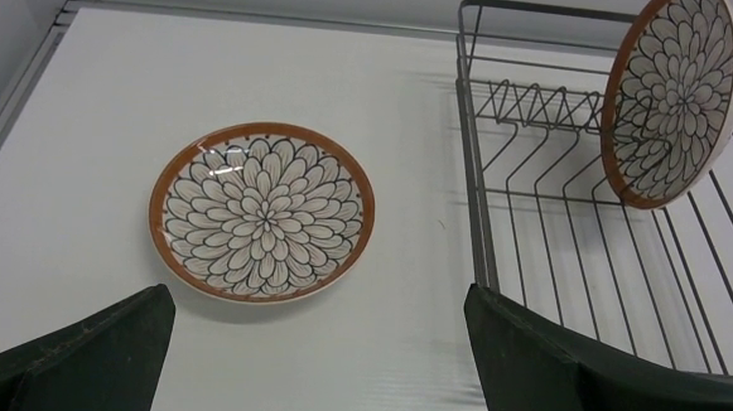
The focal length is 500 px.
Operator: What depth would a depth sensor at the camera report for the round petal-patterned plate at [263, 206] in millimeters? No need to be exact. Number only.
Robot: 486
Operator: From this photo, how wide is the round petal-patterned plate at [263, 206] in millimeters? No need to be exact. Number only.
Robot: 203
